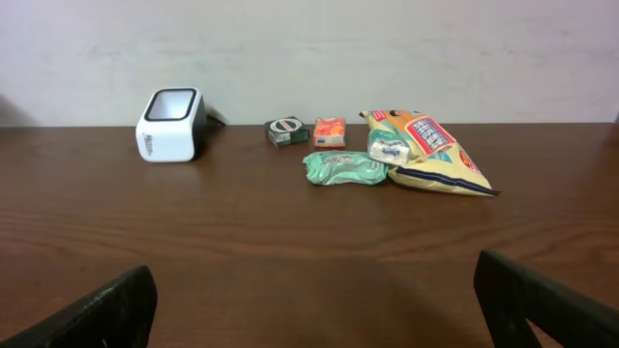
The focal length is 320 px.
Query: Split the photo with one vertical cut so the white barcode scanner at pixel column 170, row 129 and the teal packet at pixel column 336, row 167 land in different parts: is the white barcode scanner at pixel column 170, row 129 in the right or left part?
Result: left
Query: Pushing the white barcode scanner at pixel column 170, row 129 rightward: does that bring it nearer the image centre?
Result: yes
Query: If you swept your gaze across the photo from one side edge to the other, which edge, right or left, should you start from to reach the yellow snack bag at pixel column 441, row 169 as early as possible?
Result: right
